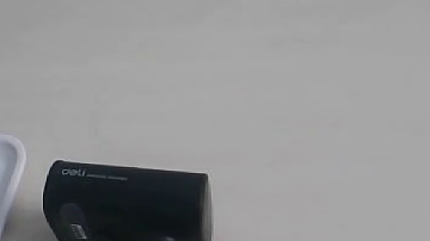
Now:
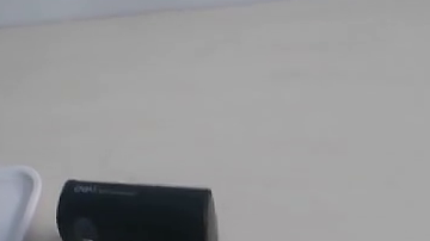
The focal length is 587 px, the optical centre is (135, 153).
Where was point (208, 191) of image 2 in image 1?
[205, 175]
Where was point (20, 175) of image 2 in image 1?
[3, 145]
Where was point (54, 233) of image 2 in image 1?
[39, 209]
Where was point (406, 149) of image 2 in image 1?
[407, 126]
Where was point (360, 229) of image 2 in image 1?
[358, 212]
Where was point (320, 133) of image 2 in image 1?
[318, 105]
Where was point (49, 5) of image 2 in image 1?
out of view
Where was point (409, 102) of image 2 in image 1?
[411, 73]
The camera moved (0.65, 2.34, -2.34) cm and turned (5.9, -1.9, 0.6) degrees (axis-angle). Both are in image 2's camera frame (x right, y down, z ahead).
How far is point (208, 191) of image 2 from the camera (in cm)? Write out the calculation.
In image 1: (205, 175)
Lens distortion: small
With the camera's turn undone = (205, 175) rotated by (-5.9, 1.9, -0.6) degrees = (226, 235)
Parallax in y = 235 - 191 = 44 px
Pixels from centre = 235 - 153 = 82 px
Depth = (focal length × move down - pixels from centre × move ahead) / parallax = (587 × 2.34 - 82 × (-2.34)) / 44 = (1373.58 - (-191.88)) / 44 = 1565.46 / 44 = 35.6 cm
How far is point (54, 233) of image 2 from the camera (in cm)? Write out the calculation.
In image 1: (39, 209)
Lens distortion: small
With the camera's turn undone = (39, 209) rotated by (-5.9, 1.9, -0.6) degrees = (59, 271)
Parallax in y = 271 - 233 = 38 px
Pixels from centre = 271 - 153 = 118 px
Depth = (focal length × move down - pixels from centre × move ahead) / parallax = (587 × 2.34 - 118 × (-2.34)) / 38 = (1373.58 - (-276.12)) / 38 = 1649.7 / 38 = 43.4 cm
